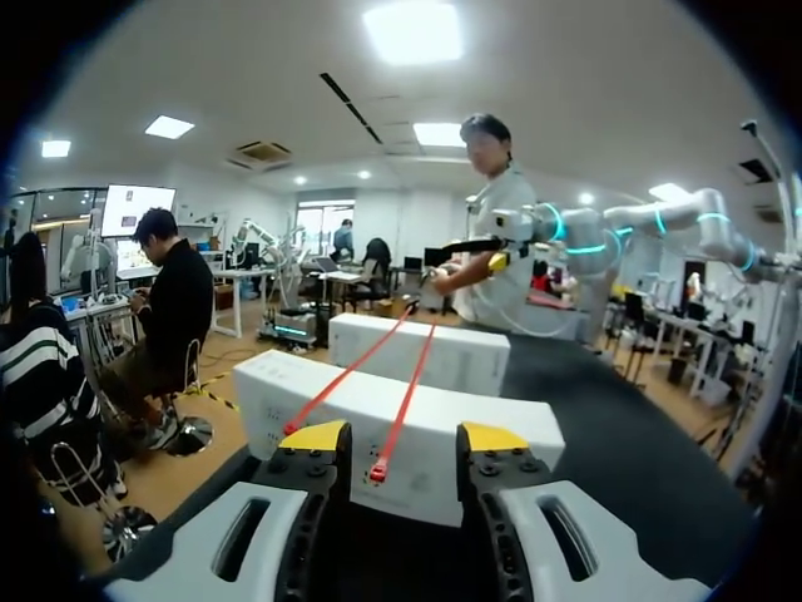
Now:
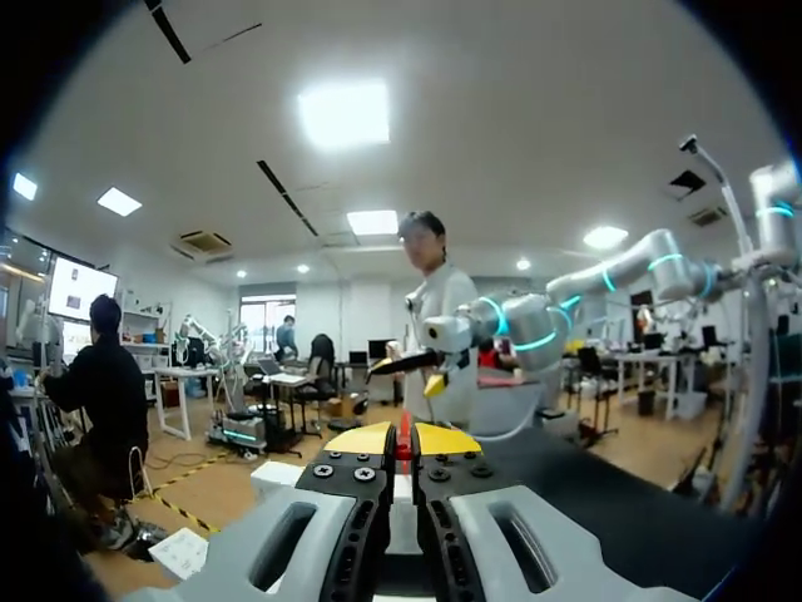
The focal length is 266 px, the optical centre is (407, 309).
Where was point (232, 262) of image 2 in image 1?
[291, 169]
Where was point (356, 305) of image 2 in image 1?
[416, 212]
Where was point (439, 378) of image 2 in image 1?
[502, 256]
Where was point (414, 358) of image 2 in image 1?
[480, 241]
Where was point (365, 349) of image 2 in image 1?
[420, 256]
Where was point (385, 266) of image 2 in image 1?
[448, 176]
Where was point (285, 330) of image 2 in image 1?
[342, 233]
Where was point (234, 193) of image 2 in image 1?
[296, 103]
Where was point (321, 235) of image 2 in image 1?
[385, 143]
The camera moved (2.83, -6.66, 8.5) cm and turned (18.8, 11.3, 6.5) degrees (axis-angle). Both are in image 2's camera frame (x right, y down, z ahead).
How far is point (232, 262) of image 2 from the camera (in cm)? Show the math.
Same point in image 1: (291, 169)
Lens distortion: too large to triangulate
Depth by eye ≈ 377.2 cm
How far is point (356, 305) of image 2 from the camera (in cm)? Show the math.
Same point in image 1: (416, 212)
Lens distortion: small
With the camera's turn undone = (416, 212) rotated by (-18.8, -11.3, -6.5) degrees = (358, 305)
Shift in x = 358 − 356 = 2 px, too small to triangulate
Depth by eye ≈ 512.8 cm
